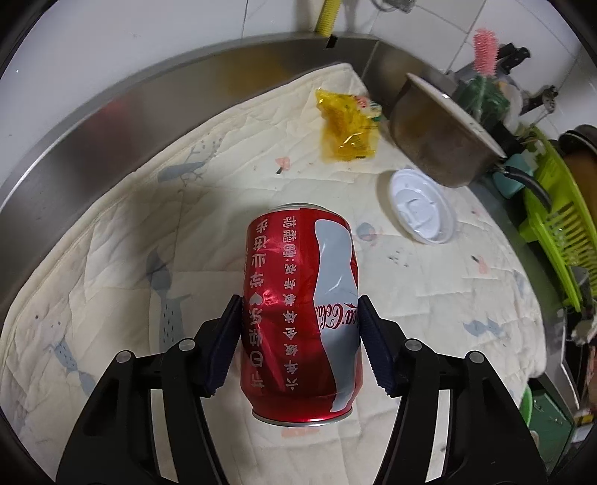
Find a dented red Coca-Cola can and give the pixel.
(299, 309)
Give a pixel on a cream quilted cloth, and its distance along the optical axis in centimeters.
(123, 231), 13.1 centimeters
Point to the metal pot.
(440, 138)
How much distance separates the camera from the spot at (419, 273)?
It's about 19.8 centimeters away.
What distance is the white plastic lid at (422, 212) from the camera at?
Maybe 23.6 centimeters.
